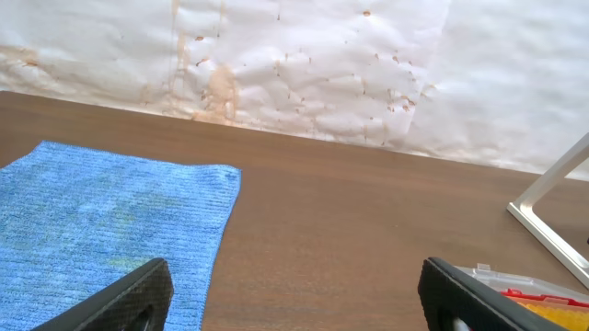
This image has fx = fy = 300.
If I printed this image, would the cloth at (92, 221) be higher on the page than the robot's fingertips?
Yes.

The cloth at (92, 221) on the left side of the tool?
Yes

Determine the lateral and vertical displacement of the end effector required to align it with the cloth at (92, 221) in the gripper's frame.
Move 22.9 cm left and 12.6 cm down.

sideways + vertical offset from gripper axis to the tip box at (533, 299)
Go 20.6 cm right and 14.4 cm down.

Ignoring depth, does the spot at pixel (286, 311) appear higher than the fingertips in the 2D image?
No.

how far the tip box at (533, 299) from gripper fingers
27.9 cm, roughly.

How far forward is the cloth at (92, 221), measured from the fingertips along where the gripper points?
About 18.1 cm along the axis.

